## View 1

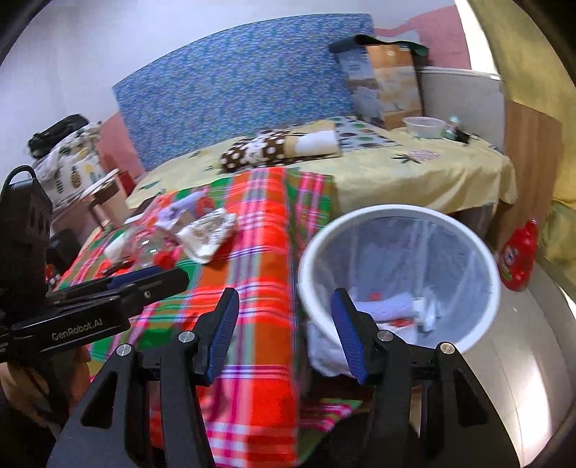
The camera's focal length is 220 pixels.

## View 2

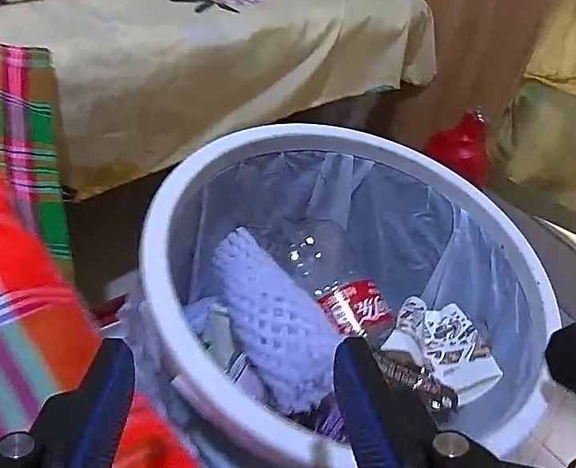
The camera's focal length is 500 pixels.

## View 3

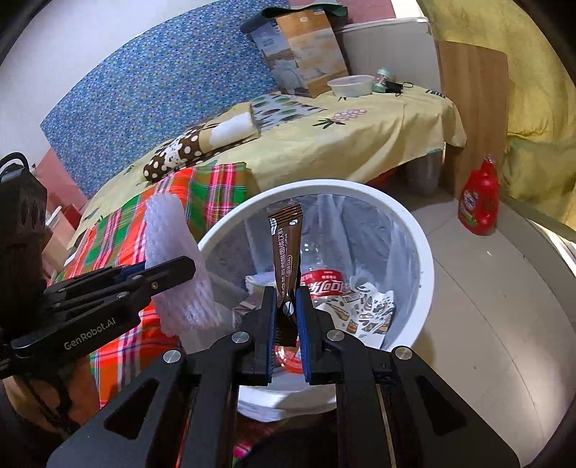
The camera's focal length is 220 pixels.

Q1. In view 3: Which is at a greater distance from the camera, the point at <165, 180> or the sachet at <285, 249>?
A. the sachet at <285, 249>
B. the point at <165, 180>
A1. B

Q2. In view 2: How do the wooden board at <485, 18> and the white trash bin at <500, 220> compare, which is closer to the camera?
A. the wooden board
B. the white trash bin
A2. B

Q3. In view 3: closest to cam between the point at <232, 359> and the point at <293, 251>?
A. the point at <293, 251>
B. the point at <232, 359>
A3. B

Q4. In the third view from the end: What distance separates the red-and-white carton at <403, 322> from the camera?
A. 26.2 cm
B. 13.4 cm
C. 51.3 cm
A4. A

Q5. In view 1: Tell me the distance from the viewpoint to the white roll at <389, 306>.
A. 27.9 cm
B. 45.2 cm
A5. A

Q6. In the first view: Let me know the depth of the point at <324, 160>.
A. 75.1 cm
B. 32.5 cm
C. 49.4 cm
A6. A

